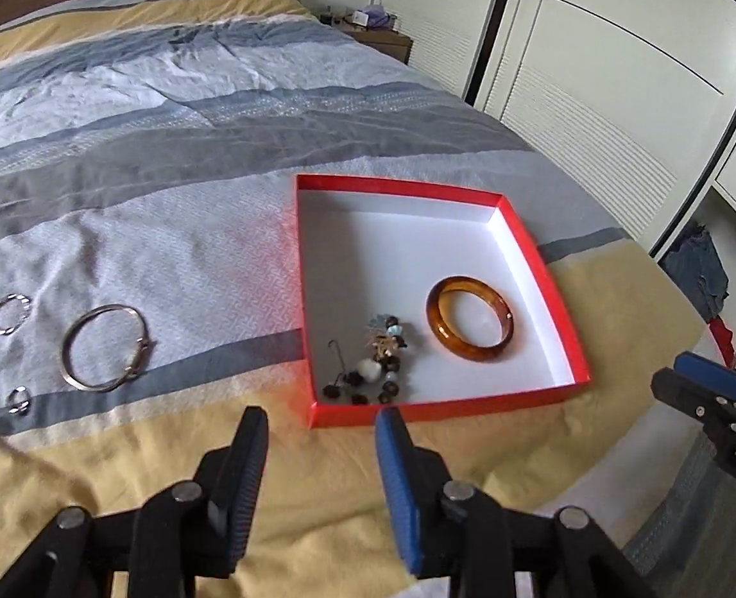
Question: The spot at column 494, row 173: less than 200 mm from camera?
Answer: Nope.

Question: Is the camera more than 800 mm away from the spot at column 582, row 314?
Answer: Nope.

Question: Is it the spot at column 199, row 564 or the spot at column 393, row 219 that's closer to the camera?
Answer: spot at column 199, row 564

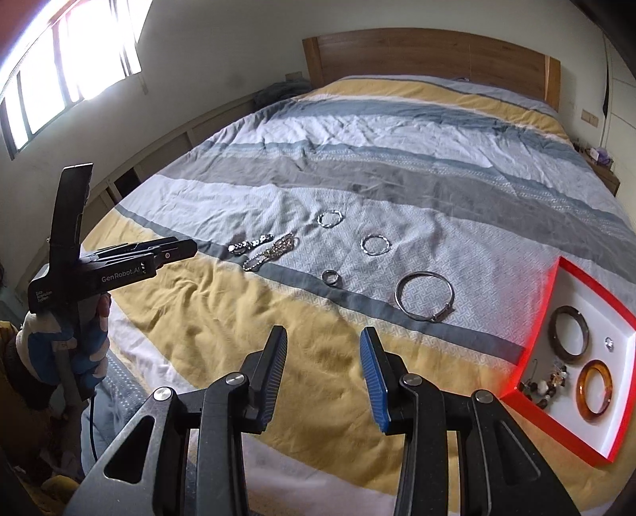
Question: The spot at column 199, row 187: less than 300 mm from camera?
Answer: Nope.

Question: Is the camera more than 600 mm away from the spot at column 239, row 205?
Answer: Nope.

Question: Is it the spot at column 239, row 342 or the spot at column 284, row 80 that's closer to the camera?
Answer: spot at column 239, row 342

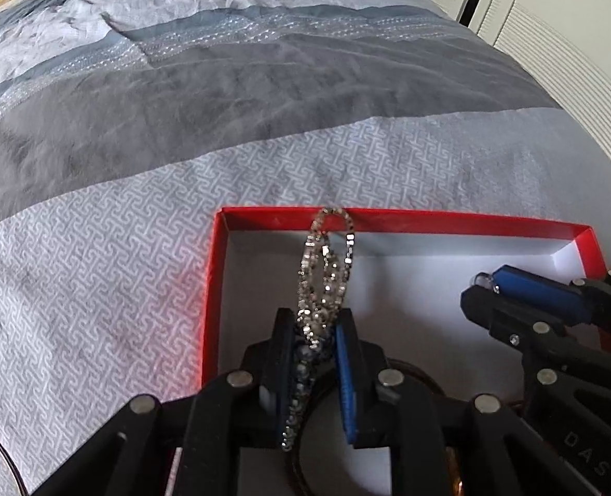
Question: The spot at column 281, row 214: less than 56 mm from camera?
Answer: Nope.

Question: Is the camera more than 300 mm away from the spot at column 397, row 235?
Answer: Nope.

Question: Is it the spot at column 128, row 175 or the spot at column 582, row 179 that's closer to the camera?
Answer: spot at column 128, row 175

